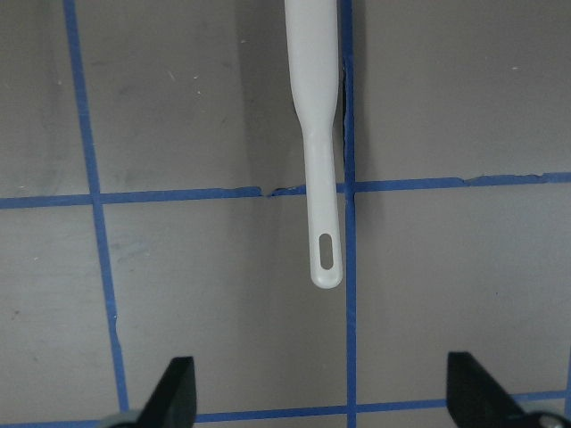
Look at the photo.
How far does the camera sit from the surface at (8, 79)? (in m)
0.360

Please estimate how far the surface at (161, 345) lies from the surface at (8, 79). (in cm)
28.3

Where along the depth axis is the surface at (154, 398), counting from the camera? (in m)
0.117

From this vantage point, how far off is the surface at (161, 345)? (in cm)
42.0

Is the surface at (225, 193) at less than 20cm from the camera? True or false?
False

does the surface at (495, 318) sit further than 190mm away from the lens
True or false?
True

